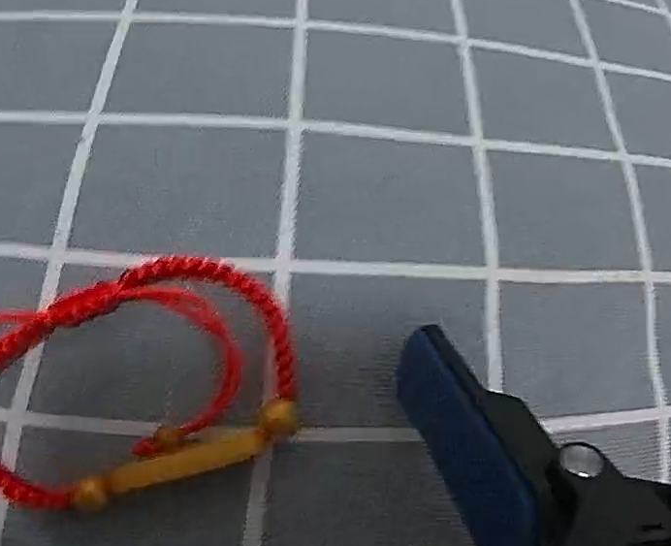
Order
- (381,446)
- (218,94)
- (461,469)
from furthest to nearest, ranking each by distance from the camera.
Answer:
1. (218,94)
2. (381,446)
3. (461,469)

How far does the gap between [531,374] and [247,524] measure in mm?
69

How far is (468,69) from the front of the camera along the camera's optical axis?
0.164m

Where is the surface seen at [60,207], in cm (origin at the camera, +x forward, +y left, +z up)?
(12.3, 6.1, 1.4)

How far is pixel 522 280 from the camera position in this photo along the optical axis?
0.140m

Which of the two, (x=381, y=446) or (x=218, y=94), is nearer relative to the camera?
(x=381, y=446)

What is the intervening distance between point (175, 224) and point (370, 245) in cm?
4.4

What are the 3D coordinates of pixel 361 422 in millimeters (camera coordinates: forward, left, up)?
(121, -6, -31)

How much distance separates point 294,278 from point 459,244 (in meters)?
0.041

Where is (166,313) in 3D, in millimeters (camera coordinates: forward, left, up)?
(119, 34, -9)

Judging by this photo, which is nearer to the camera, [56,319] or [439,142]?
[56,319]

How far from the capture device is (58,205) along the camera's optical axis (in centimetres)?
12.3

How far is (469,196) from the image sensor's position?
0.146m

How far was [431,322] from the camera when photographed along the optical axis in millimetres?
132

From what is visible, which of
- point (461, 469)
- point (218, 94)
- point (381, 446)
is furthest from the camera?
point (218, 94)

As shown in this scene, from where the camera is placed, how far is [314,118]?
14.6cm

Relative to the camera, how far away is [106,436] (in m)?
0.108

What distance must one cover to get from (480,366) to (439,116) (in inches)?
2.60

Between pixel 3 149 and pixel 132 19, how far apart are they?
0.176 ft

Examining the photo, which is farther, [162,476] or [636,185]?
[636,185]

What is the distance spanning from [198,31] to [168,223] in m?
0.060

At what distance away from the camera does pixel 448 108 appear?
0.157 meters

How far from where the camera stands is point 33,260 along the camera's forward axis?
4.61 inches
